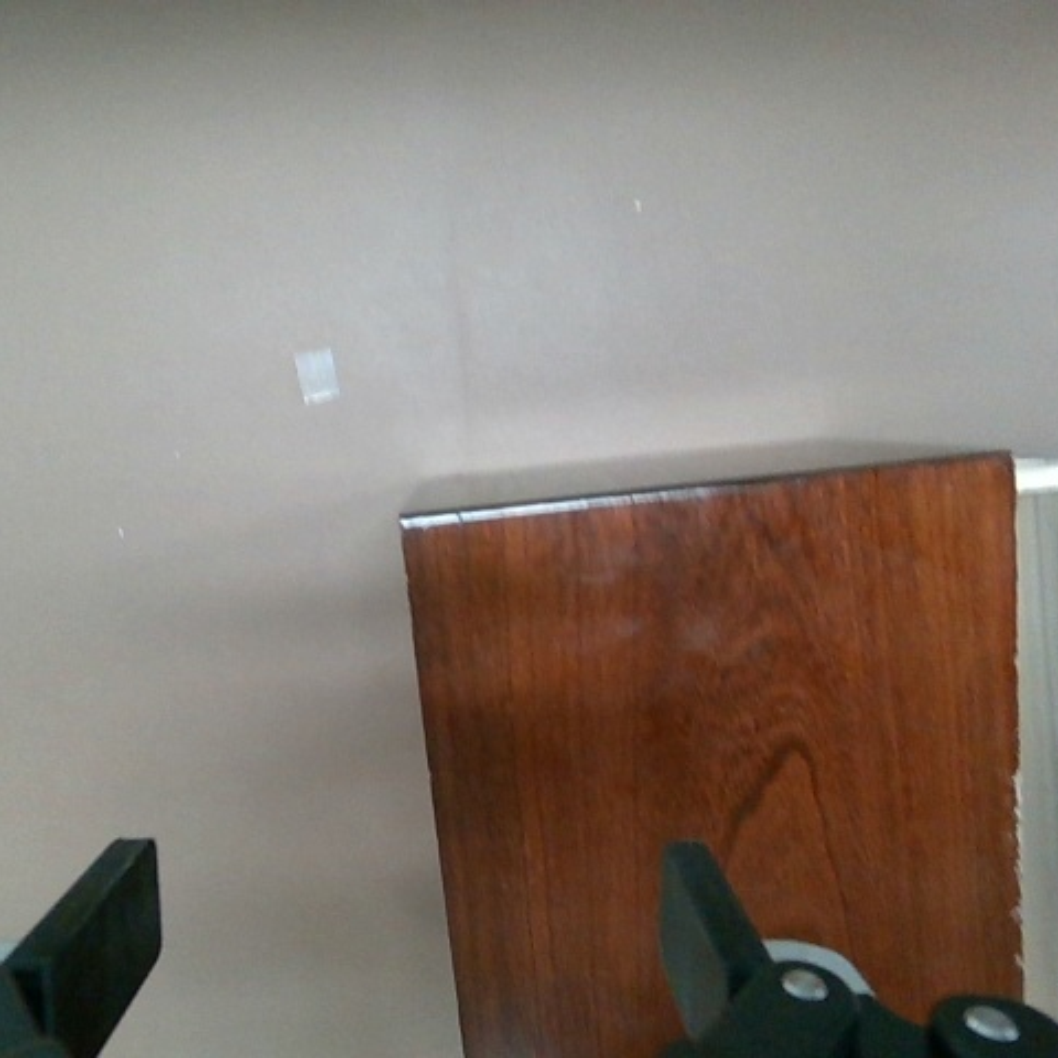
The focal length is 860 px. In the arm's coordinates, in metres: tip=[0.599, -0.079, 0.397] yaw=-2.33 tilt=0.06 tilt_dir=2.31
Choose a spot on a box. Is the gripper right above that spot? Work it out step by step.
Box: at (719, 728)
Spot straight below the gripper: (440, 616)
Error right in the image: about 0.117 m
Error up in the image: about -0.051 m
Image right, in the arm's axes = (cos(yaw), sin(yaw)) = (cos(-2.33), sin(-2.33)) = (-0.688, -0.725)
Image up, in the arm's axes = (-sin(yaw), cos(yaw)) = (0.725, -0.688)
Move = error right * image right + error up * image up = 0.117 * (-0.688, -0.725) + (-0.051) * (0.725, -0.688) = (-0.117, -0.050) m
Target = tip + move = (0.599, -0.079) + (-0.117, -0.050) = (0.482, -0.129) m
Distance to move = sqrt((-0.117)^2 + (-0.050)^2) = 0.127 m
Lined up (within 0.02 m)? 0.127 >= 0.02, so no
